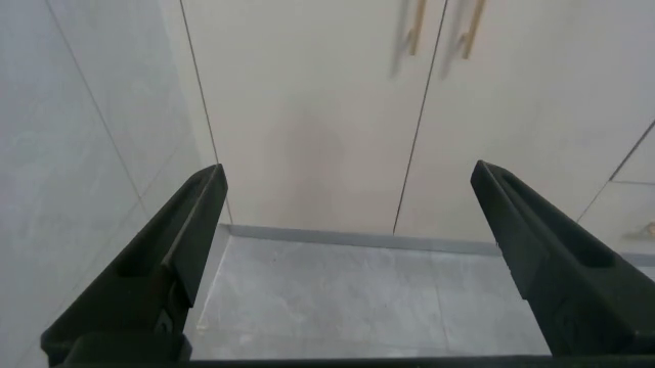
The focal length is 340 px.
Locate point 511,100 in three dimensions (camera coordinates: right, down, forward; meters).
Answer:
(0.311, -0.147, 0.567)

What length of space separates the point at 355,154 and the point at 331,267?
0.335 m

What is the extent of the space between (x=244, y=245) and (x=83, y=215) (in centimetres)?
50.7

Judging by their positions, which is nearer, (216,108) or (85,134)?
(85,134)

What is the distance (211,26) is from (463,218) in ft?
2.061

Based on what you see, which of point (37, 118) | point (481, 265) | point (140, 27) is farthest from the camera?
point (481, 265)

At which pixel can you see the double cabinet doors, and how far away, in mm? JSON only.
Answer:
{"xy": [307, 112], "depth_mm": 597}

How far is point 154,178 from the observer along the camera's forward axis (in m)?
0.523

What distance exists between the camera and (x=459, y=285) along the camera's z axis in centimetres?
83.5

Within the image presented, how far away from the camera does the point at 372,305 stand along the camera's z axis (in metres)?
0.782

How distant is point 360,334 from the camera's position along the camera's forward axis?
0.730 meters

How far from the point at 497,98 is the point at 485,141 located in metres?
0.087

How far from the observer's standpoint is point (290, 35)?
20.09 inches

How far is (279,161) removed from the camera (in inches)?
26.30

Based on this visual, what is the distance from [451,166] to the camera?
0.662 meters

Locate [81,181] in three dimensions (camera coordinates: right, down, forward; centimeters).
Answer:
(-28.4, -0.6, 38.2)

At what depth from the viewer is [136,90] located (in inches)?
18.13
